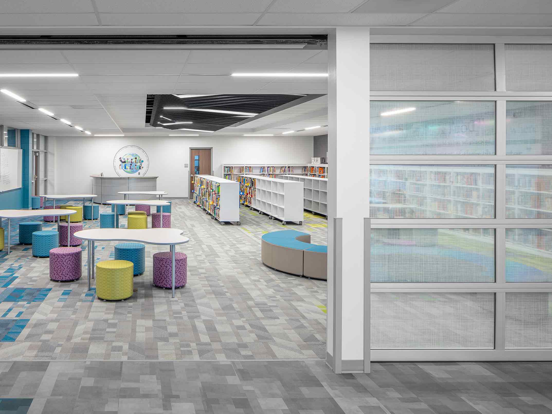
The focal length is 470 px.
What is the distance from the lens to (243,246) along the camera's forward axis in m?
9.91

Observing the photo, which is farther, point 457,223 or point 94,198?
point 94,198

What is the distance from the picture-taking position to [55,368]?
3.86 m

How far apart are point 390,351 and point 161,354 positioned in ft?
6.59

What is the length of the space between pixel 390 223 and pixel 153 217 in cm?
838

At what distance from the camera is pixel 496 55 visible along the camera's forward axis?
3988 mm

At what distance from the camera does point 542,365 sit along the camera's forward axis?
13.1 ft

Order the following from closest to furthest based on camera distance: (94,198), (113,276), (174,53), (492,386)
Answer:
(492,386) < (174,53) < (113,276) < (94,198)

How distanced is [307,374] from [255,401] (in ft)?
2.01

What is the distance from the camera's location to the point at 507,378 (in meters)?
3.73

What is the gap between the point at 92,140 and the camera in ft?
71.4

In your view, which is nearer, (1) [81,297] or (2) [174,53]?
(2) [174,53]

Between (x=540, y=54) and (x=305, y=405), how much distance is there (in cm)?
352

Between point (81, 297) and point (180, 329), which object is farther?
point (81, 297)

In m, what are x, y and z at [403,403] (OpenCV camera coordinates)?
(0.90, 1.40, 3.31)

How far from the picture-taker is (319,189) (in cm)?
1566

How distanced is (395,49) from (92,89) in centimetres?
500

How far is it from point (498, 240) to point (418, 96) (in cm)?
142

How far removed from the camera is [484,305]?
404cm

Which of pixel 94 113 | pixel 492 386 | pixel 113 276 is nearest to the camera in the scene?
pixel 492 386

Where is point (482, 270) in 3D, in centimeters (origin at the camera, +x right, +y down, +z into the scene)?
(179, 55, 403)

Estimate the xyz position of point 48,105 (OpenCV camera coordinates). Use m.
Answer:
(-4.40, -1.97, 9.12)

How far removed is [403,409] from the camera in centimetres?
321
